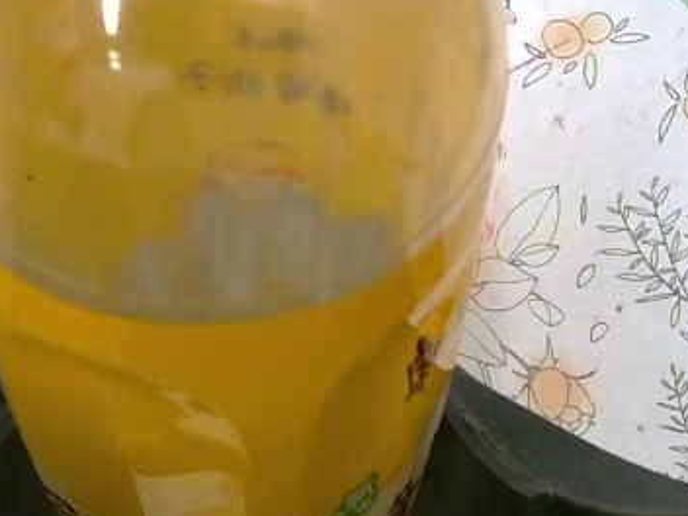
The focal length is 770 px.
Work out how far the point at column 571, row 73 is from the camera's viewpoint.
233 millimeters
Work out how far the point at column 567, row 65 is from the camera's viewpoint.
233 millimeters
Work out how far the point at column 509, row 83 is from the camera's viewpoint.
235 millimeters
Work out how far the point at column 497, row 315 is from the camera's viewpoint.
222 millimeters
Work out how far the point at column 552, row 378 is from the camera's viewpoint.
217 millimeters
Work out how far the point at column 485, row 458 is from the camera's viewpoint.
90 millimeters
